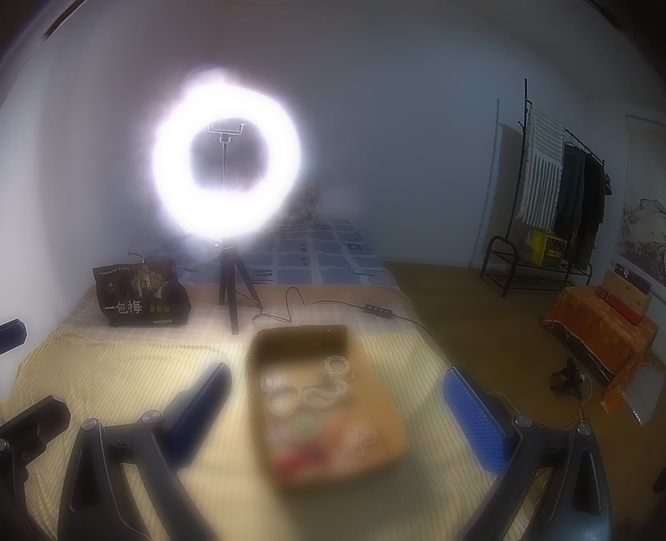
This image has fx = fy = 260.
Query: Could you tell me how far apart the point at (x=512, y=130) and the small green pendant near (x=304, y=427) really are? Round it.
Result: Around 2.5m, point to point.
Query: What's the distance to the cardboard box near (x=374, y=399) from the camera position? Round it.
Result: 0.3m.
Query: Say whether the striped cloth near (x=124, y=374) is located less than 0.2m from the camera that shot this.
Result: no
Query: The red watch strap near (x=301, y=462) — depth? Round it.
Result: Maybe 0.2m.
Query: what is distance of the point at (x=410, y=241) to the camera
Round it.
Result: Its depth is about 1.9m.
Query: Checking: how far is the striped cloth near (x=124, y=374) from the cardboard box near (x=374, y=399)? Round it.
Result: The distance is about 0.4m.
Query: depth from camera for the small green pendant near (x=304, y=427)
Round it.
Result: 0.3m from the camera.
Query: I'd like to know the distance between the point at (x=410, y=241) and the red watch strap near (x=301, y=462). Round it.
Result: It's about 1.9m.
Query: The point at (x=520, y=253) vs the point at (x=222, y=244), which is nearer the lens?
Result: The point at (x=222, y=244), I think.
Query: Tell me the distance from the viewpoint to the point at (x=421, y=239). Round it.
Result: 1.9m from the camera.
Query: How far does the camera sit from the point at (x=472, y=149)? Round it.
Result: Roughly 1.6m from the viewpoint.
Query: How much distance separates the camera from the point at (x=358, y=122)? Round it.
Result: About 1.4m from the camera.
